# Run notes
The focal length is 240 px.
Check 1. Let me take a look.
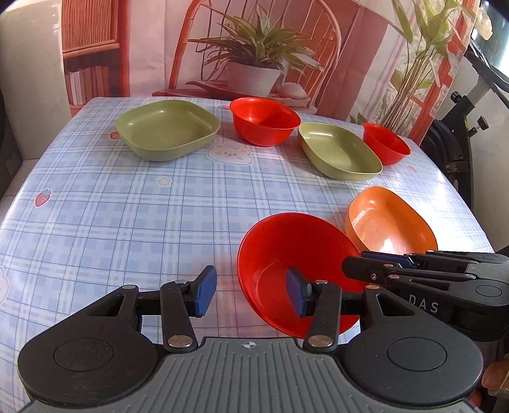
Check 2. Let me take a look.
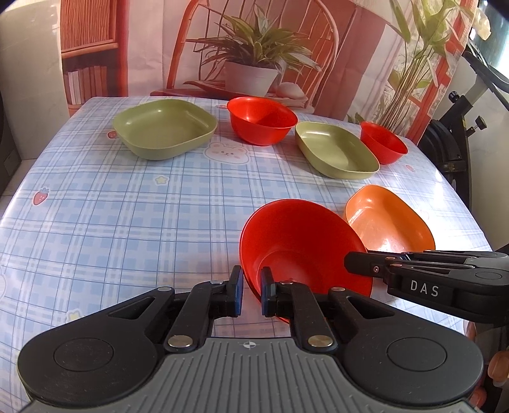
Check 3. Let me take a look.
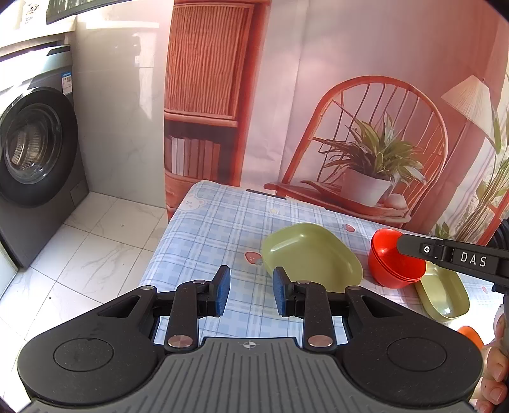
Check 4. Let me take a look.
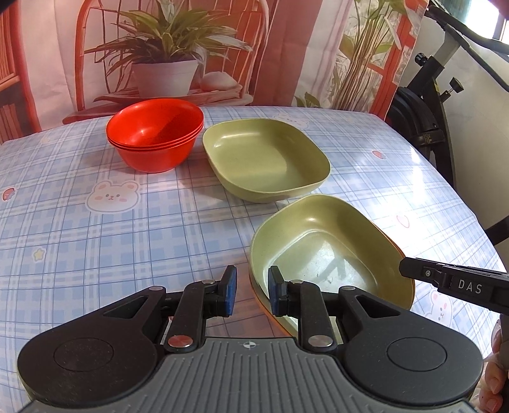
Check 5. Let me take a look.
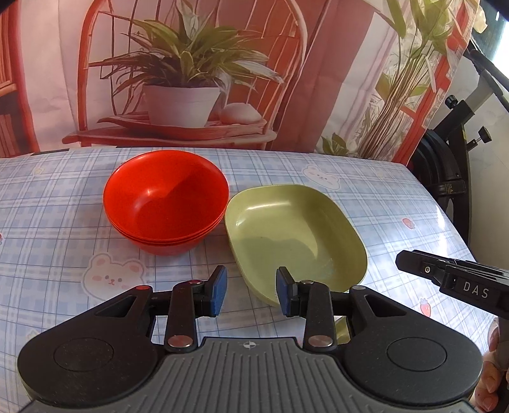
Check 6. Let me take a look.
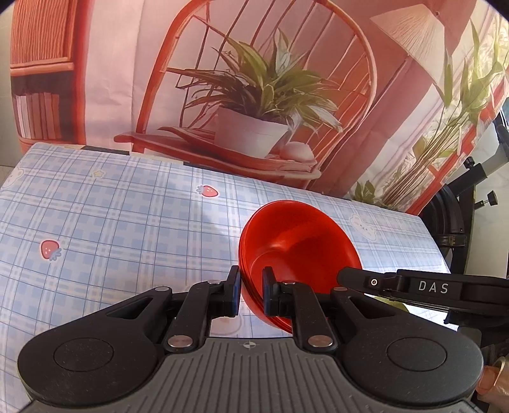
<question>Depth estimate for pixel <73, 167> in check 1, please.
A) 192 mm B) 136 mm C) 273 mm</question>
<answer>C) 273 mm</answer>
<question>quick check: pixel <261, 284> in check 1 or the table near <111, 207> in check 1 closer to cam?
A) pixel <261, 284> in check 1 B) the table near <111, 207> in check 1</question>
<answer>A) pixel <261, 284> in check 1</answer>
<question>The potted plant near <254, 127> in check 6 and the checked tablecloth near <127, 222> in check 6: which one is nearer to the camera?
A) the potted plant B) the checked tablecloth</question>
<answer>B) the checked tablecloth</answer>
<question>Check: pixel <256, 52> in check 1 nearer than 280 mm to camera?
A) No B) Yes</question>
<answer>A) No</answer>
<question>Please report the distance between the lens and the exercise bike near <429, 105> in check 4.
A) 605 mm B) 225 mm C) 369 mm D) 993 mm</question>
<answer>A) 605 mm</answer>
